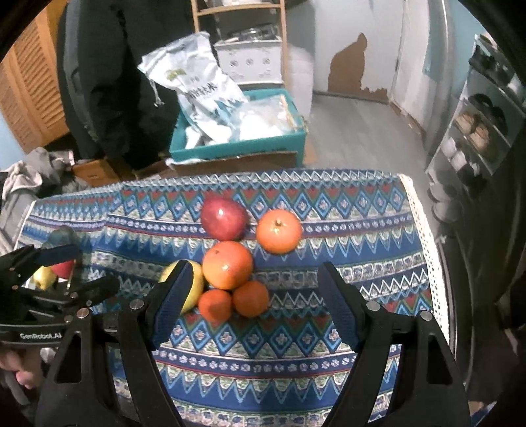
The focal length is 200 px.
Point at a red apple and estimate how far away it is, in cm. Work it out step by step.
Position in the image: (223, 218)
Endpoints: (202, 209), (246, 228)
Apparent size = √((246 − 202)² + (228 − 209)²) = 48 px
Actual size ≈ 6.6 cm
Depth = focal length × actual size ÷ apparent size = 200 × 6.6 ÷ 48 = 27.5 cm
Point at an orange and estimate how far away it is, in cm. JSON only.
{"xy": [251, 298], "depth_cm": 22.6}
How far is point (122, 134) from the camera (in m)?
0.521
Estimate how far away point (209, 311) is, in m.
0.220
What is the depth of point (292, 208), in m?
0.330
